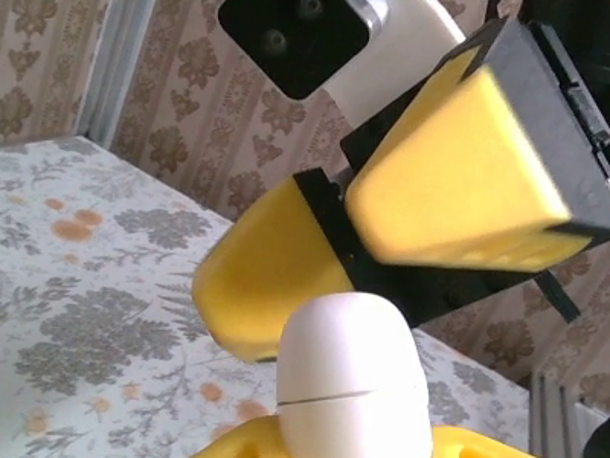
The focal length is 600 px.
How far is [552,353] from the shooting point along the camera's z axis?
767 millimetres

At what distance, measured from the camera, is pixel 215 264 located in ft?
0.517

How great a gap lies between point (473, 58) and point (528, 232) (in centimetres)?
4.0

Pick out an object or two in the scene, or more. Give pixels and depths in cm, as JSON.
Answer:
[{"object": "charging case", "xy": [351, 406], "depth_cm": 7.3}]

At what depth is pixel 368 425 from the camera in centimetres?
7.2

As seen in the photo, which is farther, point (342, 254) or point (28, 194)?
point (28, 194)

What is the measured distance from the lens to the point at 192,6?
83.5 cm

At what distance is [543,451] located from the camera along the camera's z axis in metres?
0.621

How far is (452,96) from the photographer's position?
0.366 feet

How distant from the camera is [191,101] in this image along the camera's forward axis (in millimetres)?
871

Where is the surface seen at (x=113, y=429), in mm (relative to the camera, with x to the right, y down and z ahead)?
(-137, 144, 435)

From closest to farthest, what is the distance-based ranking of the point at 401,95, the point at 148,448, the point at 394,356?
1. the point at 394,356
2. the point at 401,95
3. the point at 148,448

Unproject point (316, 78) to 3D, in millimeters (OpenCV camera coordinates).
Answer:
(4, -49, 196)

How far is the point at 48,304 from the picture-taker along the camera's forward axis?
0.528m

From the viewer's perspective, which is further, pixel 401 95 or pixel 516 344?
pixel 516 344

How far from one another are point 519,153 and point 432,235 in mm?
23

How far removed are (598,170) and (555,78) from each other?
0.134 ft

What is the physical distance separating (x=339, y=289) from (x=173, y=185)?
2.535 feet
